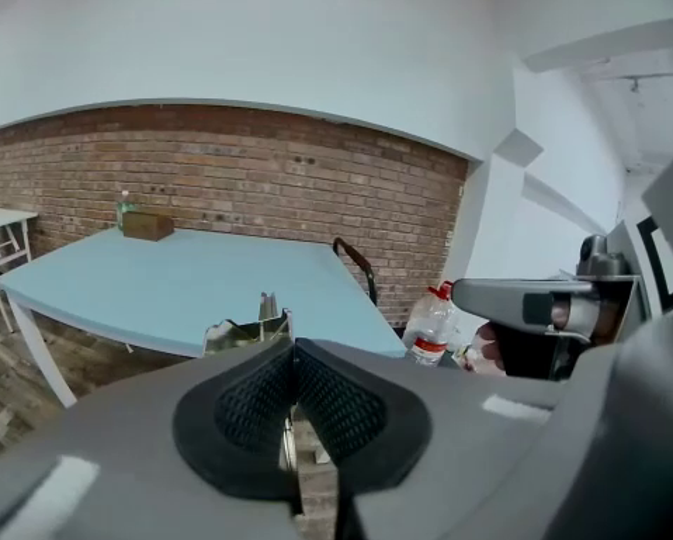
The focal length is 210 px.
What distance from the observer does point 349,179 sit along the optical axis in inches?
41.76

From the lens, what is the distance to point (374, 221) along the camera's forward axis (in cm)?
119.8

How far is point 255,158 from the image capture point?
882 mm

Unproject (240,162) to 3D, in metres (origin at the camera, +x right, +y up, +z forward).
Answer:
(-0.454, 0.522, 0.869)

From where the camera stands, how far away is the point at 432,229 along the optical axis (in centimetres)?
133.8

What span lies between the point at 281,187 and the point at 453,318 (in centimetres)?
110.8

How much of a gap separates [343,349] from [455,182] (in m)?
1.51

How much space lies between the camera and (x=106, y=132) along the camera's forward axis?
0.55 metres

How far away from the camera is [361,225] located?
1.19 meters

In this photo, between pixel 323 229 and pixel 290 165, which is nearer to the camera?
pixel 290 165

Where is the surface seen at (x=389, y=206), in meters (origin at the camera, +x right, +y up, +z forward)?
(0.314, 0.358, 1.188)

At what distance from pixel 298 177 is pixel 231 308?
29.90 inches

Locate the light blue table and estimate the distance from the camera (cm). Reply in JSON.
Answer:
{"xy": [195, 284], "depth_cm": 52.2}

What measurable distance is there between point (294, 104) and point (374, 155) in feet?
1.65

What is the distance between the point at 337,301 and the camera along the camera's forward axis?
0.64 metres

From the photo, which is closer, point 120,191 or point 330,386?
point 330,386

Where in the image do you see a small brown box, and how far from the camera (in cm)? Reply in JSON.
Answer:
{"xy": [148, 228], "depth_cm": 65.1}

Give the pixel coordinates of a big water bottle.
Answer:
[432, 324]

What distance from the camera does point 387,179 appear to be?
1.12m

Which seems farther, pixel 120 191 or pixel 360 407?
pixel 120 191
